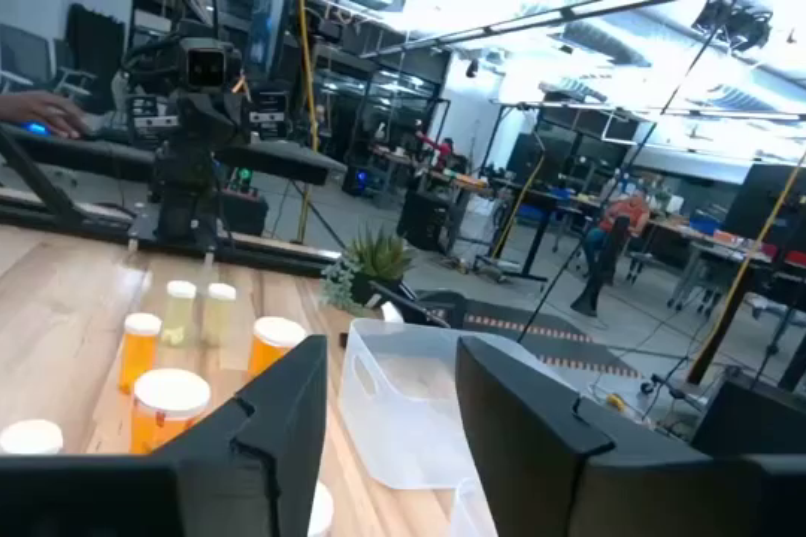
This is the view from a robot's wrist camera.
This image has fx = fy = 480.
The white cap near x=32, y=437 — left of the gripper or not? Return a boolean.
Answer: True
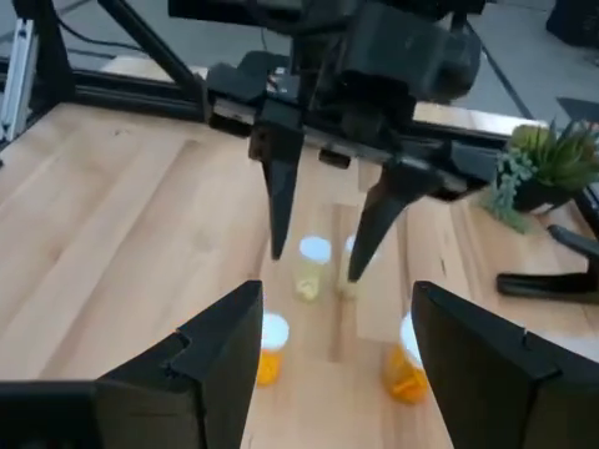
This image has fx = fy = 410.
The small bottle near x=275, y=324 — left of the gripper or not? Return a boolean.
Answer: True
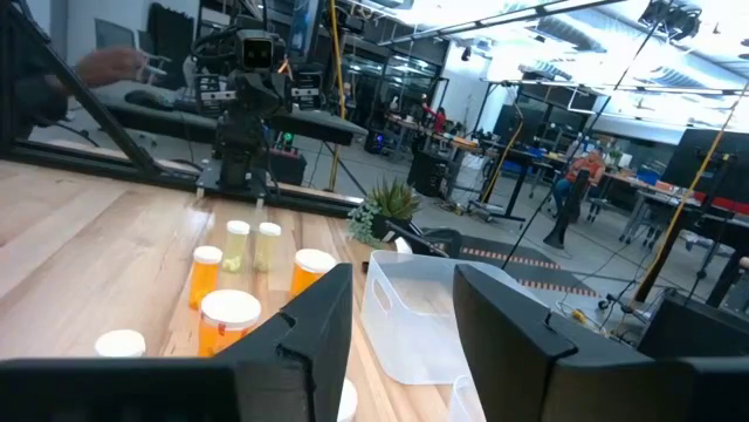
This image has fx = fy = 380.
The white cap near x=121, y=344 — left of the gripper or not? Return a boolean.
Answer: True
